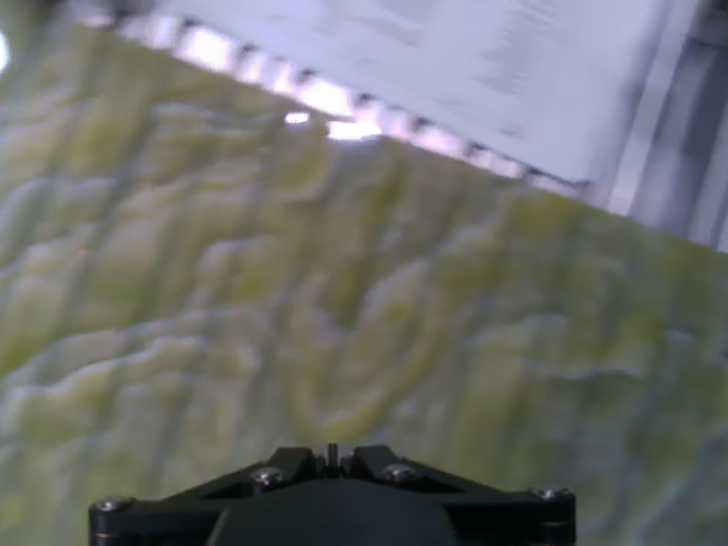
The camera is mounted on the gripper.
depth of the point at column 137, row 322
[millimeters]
406 mm
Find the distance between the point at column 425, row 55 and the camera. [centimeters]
43.8 cm
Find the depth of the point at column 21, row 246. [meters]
0.401 m
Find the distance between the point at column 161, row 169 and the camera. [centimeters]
41.4 cm
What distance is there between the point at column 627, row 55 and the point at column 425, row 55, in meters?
0.135 m
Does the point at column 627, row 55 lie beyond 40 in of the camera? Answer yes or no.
no
